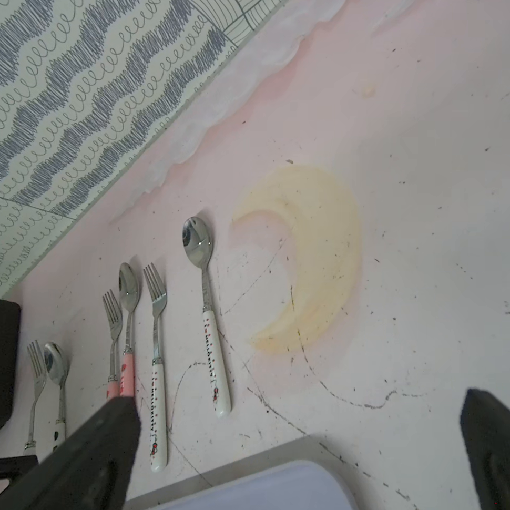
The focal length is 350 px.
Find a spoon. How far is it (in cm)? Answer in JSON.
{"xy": [196, 238], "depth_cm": 35.5}
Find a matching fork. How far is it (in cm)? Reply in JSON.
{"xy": [158, 291], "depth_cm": 38.8}
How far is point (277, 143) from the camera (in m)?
0.348
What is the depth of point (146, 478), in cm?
31.7
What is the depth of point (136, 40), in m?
0.433
